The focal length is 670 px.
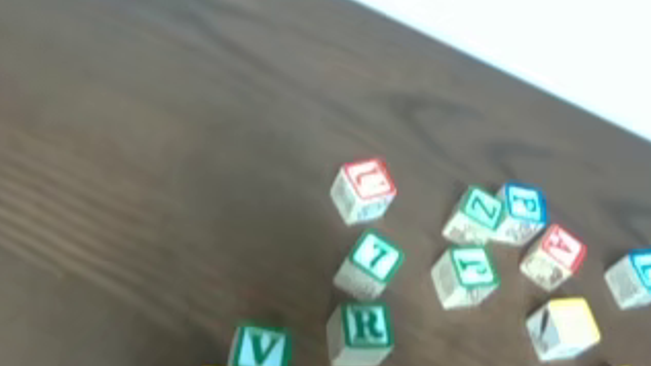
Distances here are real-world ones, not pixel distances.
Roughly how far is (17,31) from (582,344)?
17.36 inches

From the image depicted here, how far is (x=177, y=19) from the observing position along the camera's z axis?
53.0cm

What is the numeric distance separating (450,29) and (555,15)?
88mm

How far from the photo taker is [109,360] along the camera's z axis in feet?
1.19

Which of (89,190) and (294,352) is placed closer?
(294,352)

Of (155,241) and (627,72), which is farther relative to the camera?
(627,72)

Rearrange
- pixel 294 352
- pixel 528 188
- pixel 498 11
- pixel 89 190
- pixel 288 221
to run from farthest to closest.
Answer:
1. pixel 498 11
2. pixel 528 188
3. pixel 288 221
4. pixel 89 190
5. pixel 294 352

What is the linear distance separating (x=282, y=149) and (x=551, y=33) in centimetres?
25.6

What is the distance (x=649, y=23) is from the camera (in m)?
0.53

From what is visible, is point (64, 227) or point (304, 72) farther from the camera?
point (304, 72)

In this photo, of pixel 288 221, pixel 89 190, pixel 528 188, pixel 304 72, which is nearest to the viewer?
pixel 89 190

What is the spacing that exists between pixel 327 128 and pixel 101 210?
0.18m

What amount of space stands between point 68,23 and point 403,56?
0.27m

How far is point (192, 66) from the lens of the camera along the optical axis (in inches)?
19.88

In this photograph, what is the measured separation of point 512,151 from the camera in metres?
0.55

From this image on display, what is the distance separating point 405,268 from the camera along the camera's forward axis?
0.45 meters

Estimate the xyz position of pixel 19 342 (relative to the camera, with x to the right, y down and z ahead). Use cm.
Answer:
(-16.6, 8.6, 35.4)

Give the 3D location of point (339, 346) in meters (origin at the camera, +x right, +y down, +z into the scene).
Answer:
(0.008, 0.095, 0.380)

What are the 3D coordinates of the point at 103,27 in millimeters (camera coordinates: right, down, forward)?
(-165, -114, 505)

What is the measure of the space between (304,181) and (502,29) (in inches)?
9.27

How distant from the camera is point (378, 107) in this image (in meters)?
0.53

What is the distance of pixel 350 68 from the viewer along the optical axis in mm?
550

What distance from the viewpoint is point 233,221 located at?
1.431 ft
